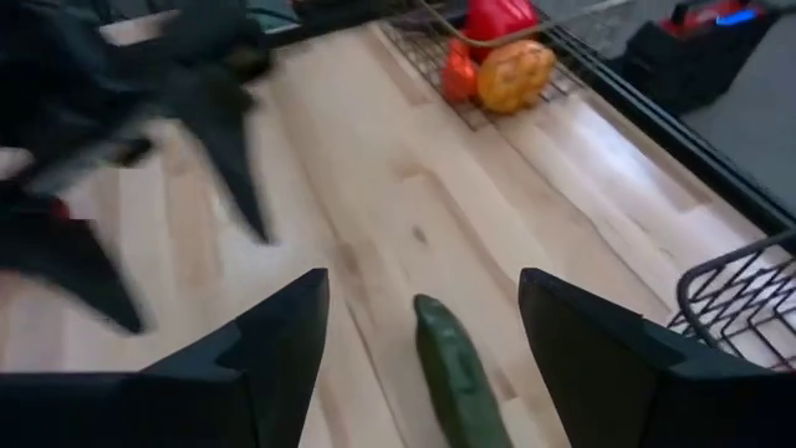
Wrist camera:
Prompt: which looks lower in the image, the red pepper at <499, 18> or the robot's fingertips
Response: the robot's fingertips

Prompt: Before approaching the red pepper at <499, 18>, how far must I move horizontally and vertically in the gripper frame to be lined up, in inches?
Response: 4.2 right / 4.4 up

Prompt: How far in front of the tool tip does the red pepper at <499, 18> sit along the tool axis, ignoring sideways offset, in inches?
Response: 16.3

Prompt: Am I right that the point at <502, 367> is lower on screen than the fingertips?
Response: yes

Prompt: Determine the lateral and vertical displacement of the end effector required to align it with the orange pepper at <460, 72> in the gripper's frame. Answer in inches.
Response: 2.4 right / 2.1 up

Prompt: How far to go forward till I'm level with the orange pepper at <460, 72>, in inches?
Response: 15.0

